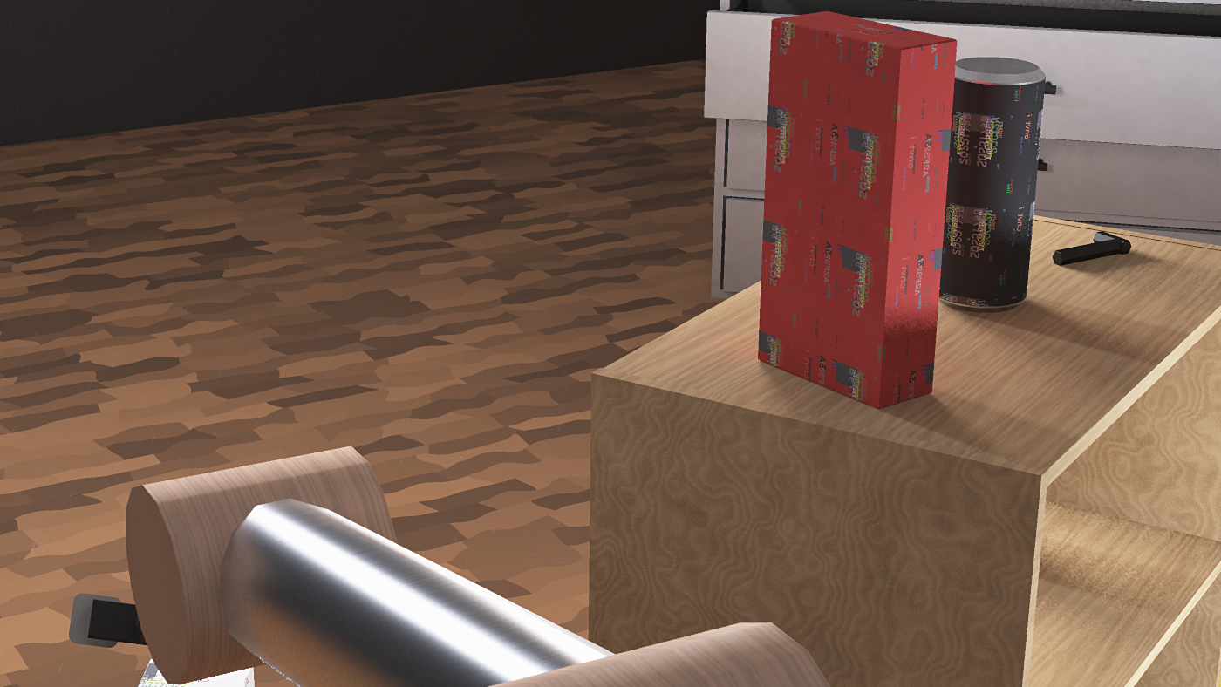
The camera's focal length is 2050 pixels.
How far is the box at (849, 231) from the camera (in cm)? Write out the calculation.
Real size ≈ 18.2 cm
Opposite edges: (838, 392), (865, 19)
Size in pixels = √((865 - 838)² + (392 - 19)²) = 374 px
Depth = focal length × real size / size in pixels = 2050 × 18.2 / 374 = 99.8 cm
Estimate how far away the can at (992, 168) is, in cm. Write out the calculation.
Real size ≈ 13.9 cm
Opposite edges: (982, 312), (1001, 58)
Size in pixels = √((1001 - 982)² + (312 - 58)²) = 255 px
Depth = focal length × real size / size in pixels = 2050 × 13.9 / 255 = 111.7 cm
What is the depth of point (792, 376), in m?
1.04
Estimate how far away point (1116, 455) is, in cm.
132.6
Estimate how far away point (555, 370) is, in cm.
269.3
